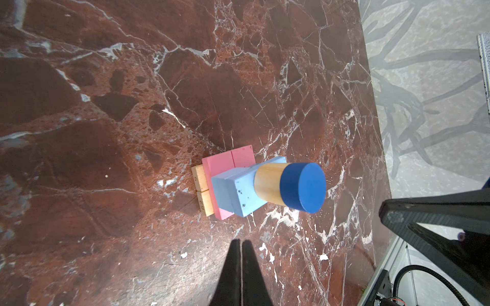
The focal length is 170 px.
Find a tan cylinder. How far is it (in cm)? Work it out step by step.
Pixel: (269, 172)
Endpoints: (268, 201), (273, 163)
Size in pixels = √((273 - 268)² + (201 - 163)²) = 38 px
Physical size ≈ 2.8 cm
Distance = focal length · physical size / size in pixels = 170 · 2.8 / 38 = 12.5 cm
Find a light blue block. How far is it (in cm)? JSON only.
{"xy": [237, 198], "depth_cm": 13.4}
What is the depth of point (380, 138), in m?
0.534
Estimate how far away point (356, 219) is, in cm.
39.9
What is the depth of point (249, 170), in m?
0.145
